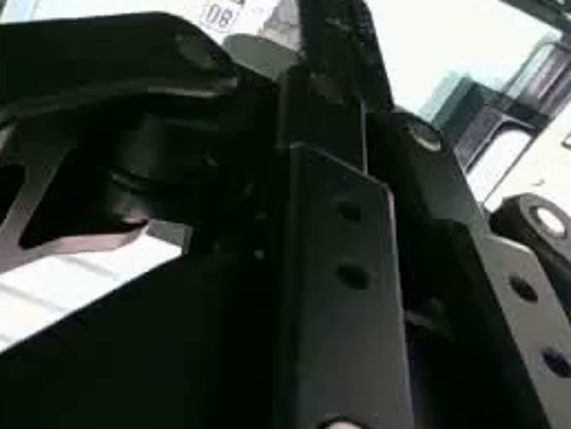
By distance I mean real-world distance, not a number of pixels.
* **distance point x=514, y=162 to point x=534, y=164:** 0.2 inches.
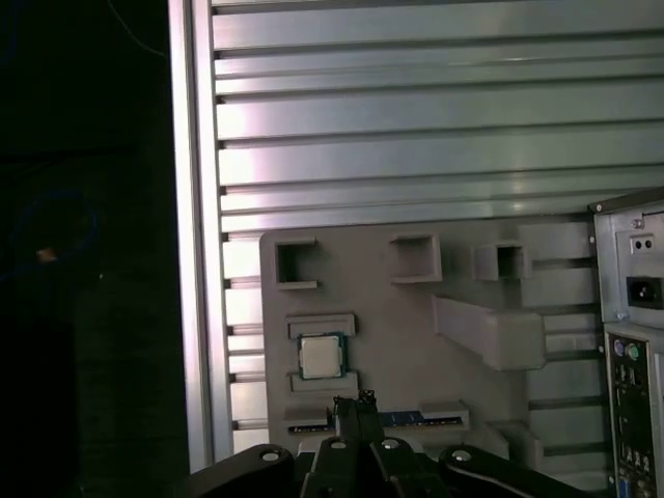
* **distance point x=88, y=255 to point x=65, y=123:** 15.9 inches.
